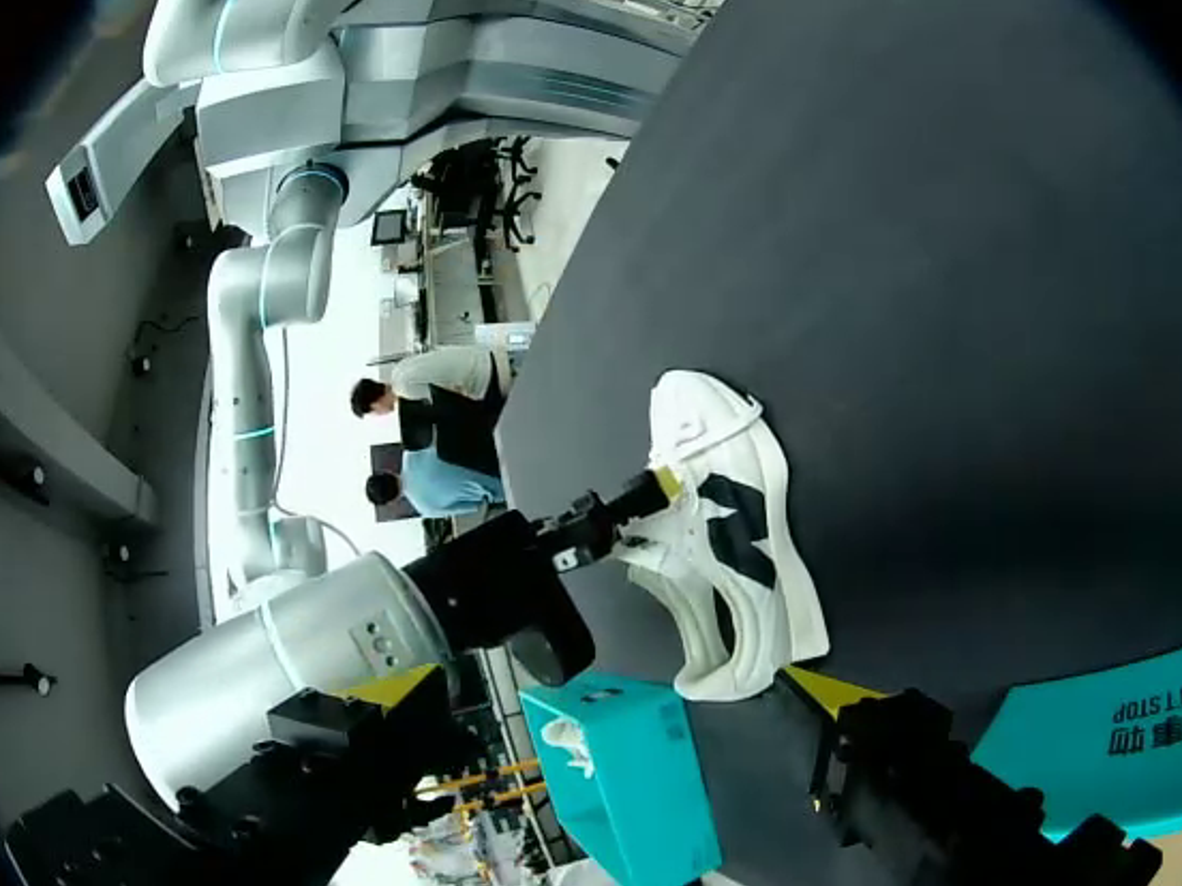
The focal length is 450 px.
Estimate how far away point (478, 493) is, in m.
2.321
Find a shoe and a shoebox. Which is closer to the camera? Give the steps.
Shoe: pixel (716, 557), depth ~ 32.3 cm
Shoebox: pixel (641, 818), depth ~ 46.7 cm
Comparison: 32.3 < 46.7
Closer to the camera: shoe
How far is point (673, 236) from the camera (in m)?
0.423
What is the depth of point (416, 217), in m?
3.687
